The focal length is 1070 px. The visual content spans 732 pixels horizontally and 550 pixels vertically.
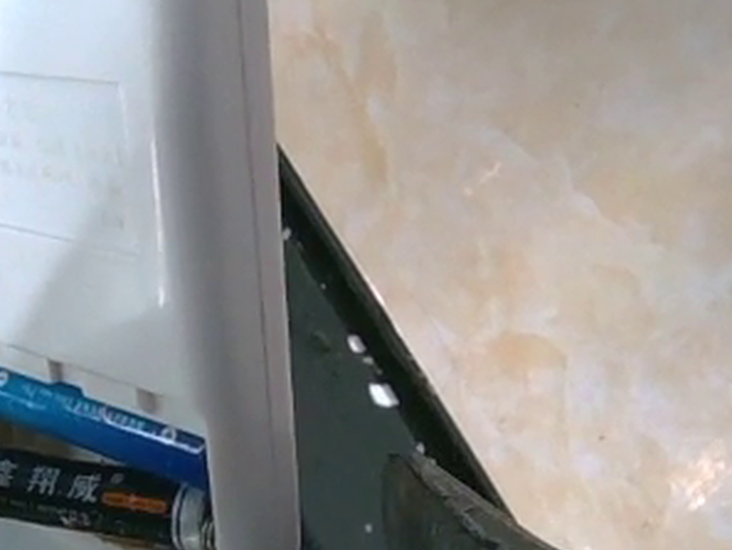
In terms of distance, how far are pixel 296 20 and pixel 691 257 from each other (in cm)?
14.8

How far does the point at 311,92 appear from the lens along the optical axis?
350 millimetres

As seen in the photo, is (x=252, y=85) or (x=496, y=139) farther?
(x=496, y=139)

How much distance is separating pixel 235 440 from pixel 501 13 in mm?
215

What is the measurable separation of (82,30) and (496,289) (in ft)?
0.725

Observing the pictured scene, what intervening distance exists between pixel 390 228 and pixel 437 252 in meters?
0.019

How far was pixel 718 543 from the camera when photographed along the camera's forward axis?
276 mm

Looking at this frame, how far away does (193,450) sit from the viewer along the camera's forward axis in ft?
0.396

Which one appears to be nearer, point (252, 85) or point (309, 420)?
point (252, 85)

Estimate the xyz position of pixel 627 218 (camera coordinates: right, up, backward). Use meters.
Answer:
(0.065, 0.014, -0.288)

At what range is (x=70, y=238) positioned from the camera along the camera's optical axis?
0.372 ft

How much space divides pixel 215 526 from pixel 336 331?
0.222 meters

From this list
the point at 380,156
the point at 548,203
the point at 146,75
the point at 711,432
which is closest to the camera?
the point at 146,75

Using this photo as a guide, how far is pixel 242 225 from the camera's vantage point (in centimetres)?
10.9

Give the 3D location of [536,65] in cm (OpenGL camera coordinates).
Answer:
(4.4, 5.6, -30.1)

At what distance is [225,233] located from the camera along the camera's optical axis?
0.354 feet

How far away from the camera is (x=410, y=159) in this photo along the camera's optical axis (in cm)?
32.7

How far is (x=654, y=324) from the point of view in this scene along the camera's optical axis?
0.284 m

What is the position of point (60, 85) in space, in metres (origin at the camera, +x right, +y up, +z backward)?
(-0.031, 0.019, -0.105)

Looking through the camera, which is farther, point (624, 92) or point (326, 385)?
point (326, 385)

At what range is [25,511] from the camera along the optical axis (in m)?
0.133

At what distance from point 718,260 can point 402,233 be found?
0.302 ft

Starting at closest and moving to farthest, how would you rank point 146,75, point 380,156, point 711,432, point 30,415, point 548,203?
1. point 146,75
2. point 30,415
3. point 711,432
4. point 548,203
5. point 380,156
